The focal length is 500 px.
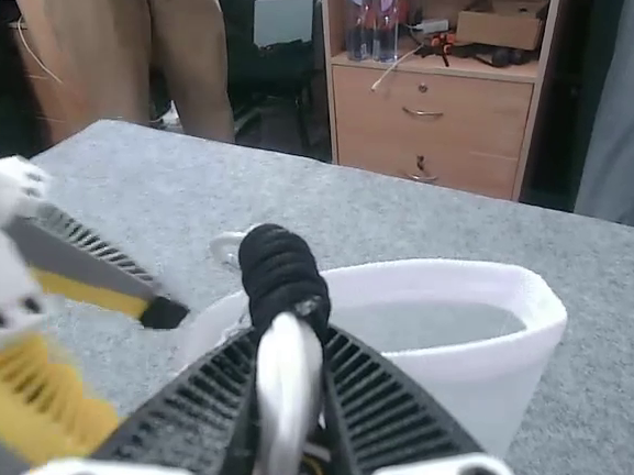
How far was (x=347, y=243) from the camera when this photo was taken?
48.6 cm

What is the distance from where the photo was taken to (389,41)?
1350mm

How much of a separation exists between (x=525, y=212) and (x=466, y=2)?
1078 millimetres

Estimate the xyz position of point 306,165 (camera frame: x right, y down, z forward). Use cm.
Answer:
(-1.3, -8.6, 59.6)

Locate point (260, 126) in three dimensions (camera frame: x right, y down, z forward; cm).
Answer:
(-21.8, -43.0, 194.1)

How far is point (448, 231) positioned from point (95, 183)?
41.7cm

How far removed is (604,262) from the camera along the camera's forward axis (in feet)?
1.449

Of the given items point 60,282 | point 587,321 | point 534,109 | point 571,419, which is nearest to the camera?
point 60,282

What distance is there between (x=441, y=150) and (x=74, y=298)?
1319 mm

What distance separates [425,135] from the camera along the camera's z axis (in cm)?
139.0

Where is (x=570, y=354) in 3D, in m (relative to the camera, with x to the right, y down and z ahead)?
(0.191, 0.088, 0.374)

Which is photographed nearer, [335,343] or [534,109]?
[335,343]

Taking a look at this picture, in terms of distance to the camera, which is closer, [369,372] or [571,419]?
[369,372]

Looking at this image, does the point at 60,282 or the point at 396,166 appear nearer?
the point at 60,282

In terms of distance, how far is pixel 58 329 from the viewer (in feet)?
1.421

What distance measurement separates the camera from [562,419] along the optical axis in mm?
337

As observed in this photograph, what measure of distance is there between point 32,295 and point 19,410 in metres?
0.029

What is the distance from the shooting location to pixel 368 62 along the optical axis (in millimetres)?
1349

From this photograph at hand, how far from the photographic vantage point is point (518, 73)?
1.201 metres

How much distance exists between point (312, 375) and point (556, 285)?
379mm

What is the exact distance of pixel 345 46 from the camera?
142.0cm

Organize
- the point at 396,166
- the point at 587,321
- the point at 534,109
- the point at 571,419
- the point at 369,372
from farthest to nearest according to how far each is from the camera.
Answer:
the point at 396,166 > the point at 534,109 > the point at 587,321 > the point at 571,419 > the point at 369,372

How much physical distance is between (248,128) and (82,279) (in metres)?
1.832
